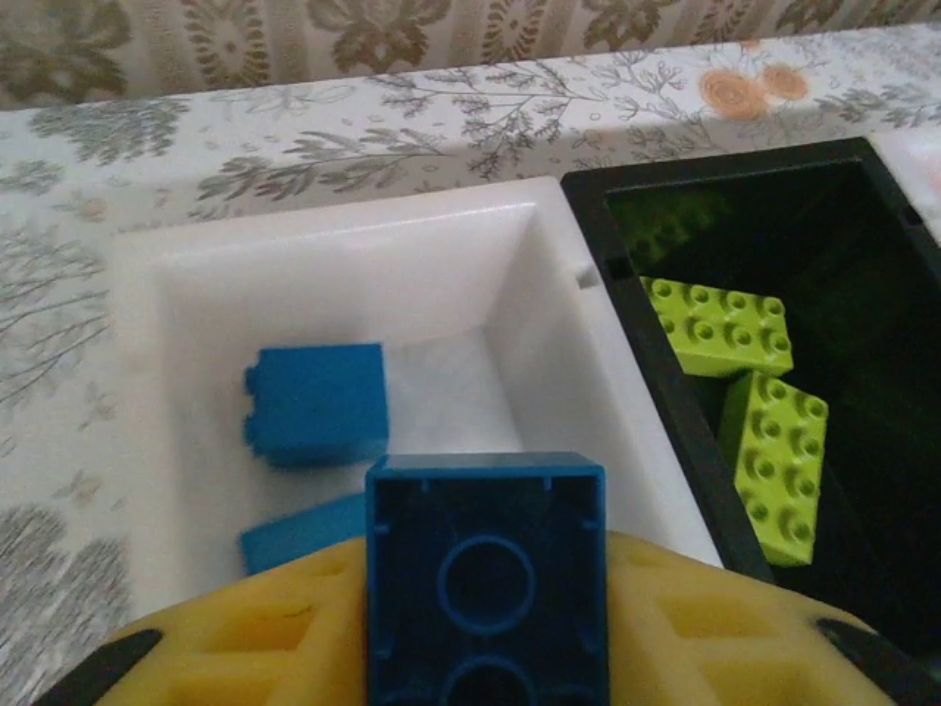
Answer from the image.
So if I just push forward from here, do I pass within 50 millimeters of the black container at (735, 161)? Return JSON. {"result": false}
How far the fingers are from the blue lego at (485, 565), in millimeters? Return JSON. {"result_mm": 15}
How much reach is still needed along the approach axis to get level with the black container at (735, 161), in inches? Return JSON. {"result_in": 4.9}
